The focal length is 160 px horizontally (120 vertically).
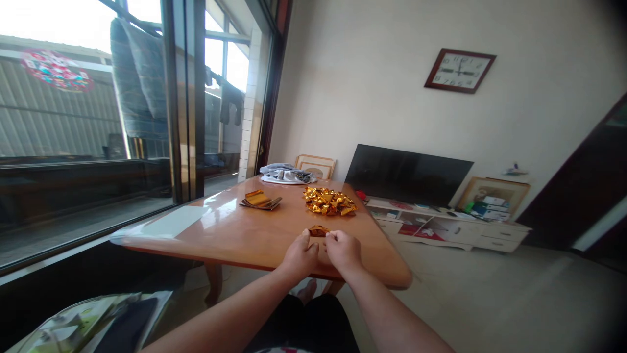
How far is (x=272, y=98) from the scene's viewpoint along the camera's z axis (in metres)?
1.480

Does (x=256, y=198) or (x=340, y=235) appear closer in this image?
(x=340, y=235)

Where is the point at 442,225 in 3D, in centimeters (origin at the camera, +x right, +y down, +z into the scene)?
(152.7, 69.8, 187.0)

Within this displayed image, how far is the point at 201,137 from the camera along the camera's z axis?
84.6 centimetres

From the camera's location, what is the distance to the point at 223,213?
612 mm

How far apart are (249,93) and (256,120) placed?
332 millimetres

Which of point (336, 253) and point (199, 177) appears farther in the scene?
point (199, 177)

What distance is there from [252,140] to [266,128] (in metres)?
0.214

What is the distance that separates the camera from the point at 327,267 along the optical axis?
42.7 cm

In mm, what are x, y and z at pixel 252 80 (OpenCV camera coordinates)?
(-547, -1163, 1371)

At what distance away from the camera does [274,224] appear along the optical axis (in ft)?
1.894

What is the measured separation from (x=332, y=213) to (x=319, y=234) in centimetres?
29.2

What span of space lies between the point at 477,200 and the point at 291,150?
256.0 centimetres

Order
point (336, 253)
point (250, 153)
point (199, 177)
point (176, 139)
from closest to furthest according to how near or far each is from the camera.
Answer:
point (336, 253), point (176, 139), point (199, 177), point (250, 153)

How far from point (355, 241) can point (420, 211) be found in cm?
168.6

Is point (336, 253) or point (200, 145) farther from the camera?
point (200, 145)

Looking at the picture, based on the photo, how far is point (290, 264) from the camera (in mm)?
298

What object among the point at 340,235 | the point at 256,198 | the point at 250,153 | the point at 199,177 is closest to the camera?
the point at 340,235

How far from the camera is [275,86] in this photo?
1.436 meters

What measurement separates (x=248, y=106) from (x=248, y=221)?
1579mm

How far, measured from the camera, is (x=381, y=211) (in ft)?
5.944

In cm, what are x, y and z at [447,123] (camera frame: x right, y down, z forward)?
(134.9, -78.5, 160.0)

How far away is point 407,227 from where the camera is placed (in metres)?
1.908
